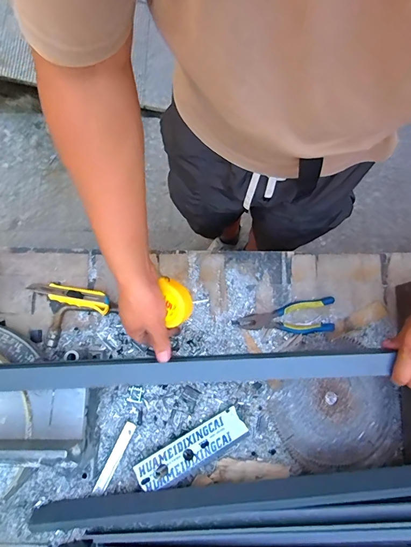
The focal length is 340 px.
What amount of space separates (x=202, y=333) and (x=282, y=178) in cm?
33.2

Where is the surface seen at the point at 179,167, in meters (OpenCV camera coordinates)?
(-0.052, -0.214, 0.681)

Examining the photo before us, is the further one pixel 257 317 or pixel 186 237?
pixel 186 237

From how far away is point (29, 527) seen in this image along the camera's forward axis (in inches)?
22.13

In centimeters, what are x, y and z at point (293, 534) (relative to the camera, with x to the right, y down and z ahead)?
(14.2, 42.0, 54.1)

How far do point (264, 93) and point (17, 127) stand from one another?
5.159 ft

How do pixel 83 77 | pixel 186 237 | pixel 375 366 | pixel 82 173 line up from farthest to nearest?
1. pixel 186 237
2. pixel 375 366
3. pixel 82 173
4. pixel 83 77

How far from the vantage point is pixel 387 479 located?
55.2cm

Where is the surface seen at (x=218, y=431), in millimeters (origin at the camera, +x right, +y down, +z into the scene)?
(24, 292, 622)

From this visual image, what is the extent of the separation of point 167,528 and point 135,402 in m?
0.208

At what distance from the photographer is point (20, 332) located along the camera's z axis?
0.655 meters

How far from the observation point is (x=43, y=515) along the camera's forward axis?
0.573m

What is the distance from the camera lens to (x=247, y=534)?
0.551 metres

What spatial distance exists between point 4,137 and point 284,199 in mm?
1425

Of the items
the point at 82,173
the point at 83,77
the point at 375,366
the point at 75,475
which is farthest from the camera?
the point at 75,475

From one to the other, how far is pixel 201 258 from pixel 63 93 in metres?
0.417

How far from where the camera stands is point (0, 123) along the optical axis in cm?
152.0

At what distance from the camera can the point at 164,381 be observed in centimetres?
55.8

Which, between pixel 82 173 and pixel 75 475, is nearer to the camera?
pixel 82 173

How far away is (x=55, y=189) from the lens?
4.773 feet

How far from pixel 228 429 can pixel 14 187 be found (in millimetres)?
1377

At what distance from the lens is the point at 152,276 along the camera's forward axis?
0.471 metres

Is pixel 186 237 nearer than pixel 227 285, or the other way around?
pixel 227 285
